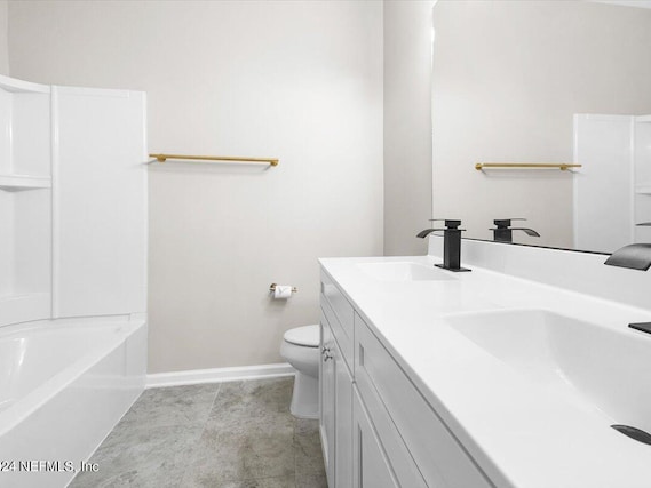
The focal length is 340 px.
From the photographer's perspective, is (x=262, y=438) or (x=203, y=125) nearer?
(x=262, y=438)

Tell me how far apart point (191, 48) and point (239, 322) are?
1.77 metres

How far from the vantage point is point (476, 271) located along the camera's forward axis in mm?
1176

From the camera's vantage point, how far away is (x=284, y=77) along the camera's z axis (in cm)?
228

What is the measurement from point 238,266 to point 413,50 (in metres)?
1.63

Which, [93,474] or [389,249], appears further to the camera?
[389,249]

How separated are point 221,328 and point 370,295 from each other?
5.62 feet

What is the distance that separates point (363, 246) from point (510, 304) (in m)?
1.67

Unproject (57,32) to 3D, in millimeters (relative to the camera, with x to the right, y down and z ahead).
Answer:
(-1575, -1249, 2103)

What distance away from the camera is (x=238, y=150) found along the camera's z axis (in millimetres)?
2245

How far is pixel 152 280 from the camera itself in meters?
2.20

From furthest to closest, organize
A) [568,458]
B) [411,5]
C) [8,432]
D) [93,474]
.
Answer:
[411,5]
[93,474]
[8,432]
[568,458]

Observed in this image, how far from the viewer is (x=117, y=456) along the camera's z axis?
1531mm

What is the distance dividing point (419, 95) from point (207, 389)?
2.08 metres

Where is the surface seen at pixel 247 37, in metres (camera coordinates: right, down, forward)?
(-0.50, -1.33, 2.24)

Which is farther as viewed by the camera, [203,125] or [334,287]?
[203,125]

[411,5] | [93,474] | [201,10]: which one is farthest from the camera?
[201,10]

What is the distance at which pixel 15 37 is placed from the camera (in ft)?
6.86

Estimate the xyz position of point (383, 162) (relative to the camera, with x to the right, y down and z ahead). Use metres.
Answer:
(0.41, -0.56, 2.38)

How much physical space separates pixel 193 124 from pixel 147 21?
0.67 m

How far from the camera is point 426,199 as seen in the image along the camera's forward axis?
1664 millimetres

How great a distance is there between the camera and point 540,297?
791 mm

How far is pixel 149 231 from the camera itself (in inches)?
86.2
